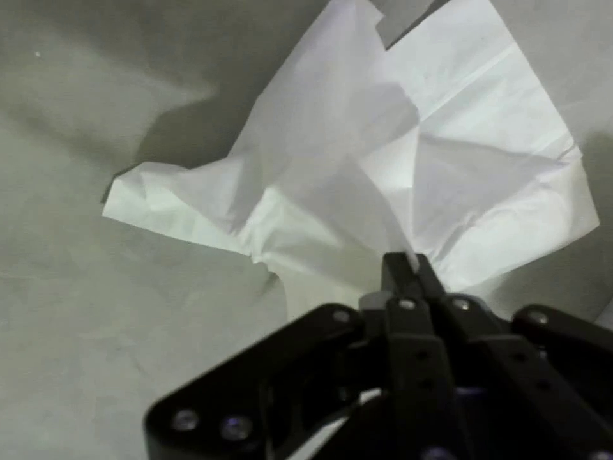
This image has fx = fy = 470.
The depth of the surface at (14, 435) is 37 centimetres.
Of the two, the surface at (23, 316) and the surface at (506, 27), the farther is the surface at (23, 316).
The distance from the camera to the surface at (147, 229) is 28 centimetres.
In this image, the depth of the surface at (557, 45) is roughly 23 centimetres.
